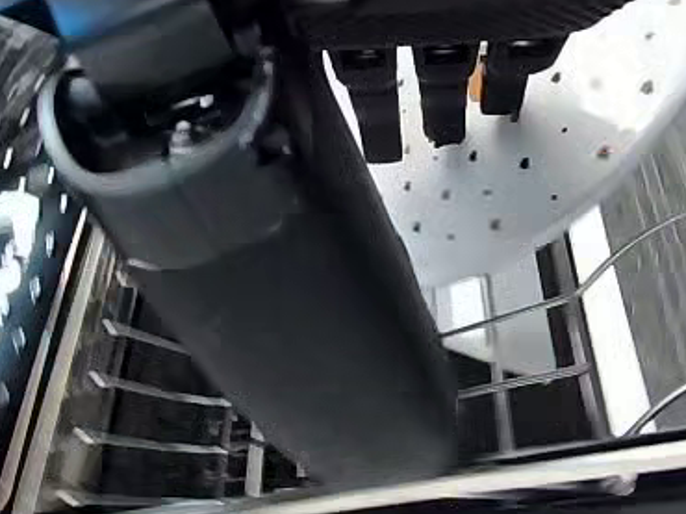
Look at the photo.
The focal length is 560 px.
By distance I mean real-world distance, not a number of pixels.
Pixel <128, 164> and pixel <399, 36> are 3.3 cm apart.
distance from pixel <286, 199> to pixel <670, 461> is roughly 10.2 cm
Pixel <438, 425> has a depth from the camera of 11.2 cm.
Pixel <351, 15> is at a depth of 5.8 cm.
